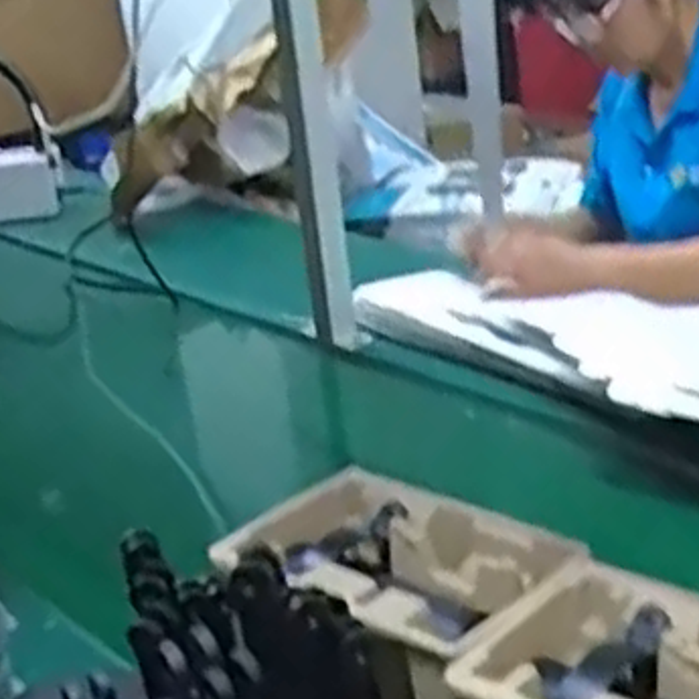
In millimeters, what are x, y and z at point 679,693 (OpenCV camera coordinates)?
(188, 196, 692)

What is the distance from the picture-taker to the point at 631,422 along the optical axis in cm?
110.1

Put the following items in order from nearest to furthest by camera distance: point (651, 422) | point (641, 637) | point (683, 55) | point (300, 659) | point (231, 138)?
point (300, 659), point (641, 637), point (651, 422), point (683, 55), point (231, 138)

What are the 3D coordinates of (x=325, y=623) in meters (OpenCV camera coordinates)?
(-0.012, 0.141, 0.644)

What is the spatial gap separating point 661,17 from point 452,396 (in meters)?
0.588

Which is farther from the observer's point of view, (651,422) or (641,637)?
(651,422)

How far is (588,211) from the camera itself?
5.953ft

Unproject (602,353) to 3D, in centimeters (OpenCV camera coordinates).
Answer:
(25.6, 0.4, 124.0)

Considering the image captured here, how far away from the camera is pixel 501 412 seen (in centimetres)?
128.6

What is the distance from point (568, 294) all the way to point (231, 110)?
3.360 feet

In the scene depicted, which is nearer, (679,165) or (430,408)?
(430,408)

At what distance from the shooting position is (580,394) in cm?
117.5

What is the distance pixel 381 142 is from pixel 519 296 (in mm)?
1452

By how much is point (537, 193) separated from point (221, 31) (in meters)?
0.757

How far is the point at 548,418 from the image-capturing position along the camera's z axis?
122.7 cm

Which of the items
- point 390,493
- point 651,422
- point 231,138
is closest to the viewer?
point 390,493

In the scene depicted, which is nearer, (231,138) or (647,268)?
(647,268)

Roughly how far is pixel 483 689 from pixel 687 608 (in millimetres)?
138

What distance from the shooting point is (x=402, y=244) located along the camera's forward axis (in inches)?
93.45

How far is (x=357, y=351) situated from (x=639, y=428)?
1.572 ft

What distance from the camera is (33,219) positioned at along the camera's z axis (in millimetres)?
2590

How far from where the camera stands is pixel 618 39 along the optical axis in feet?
5.054

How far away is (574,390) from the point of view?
1.196 metres
